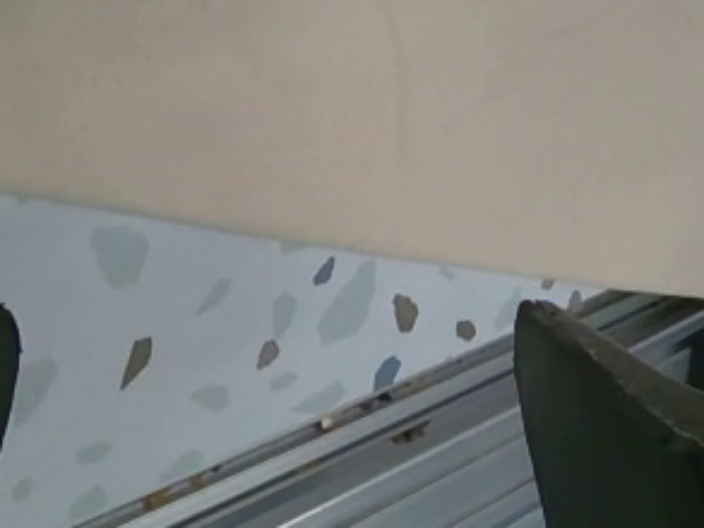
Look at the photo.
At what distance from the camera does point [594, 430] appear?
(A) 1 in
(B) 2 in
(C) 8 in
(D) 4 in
D
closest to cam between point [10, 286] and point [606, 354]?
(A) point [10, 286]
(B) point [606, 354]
B
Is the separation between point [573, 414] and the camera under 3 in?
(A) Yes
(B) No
B
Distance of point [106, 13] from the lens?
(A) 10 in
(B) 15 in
A
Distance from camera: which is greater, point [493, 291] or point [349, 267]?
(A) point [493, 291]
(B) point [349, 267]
A
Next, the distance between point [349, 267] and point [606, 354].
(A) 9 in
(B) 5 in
A
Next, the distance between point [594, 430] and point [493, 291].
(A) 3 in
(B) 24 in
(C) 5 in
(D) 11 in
D
